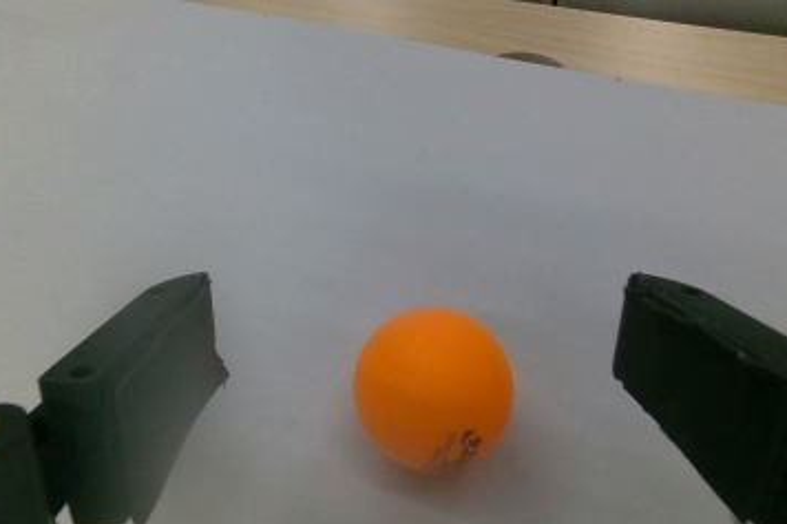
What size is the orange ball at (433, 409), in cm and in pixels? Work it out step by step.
Real span: about 3.8 cm
Endpoints: (433, 308), (433, 469)
Span in pixels = 469 - 308 = 161 px
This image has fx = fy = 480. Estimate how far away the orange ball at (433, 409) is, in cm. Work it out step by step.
Distance = focal length * real span / span in pixels = 480 * 3.8 / 161 = 11.3 cm
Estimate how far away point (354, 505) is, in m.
0.122
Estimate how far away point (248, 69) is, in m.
0.250
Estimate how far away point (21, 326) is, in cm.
16.4
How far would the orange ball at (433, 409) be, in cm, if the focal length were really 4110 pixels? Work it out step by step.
Distance = focal length * real span / span in pixels = 4110 * 3.8 / 161 = 97.0 cm
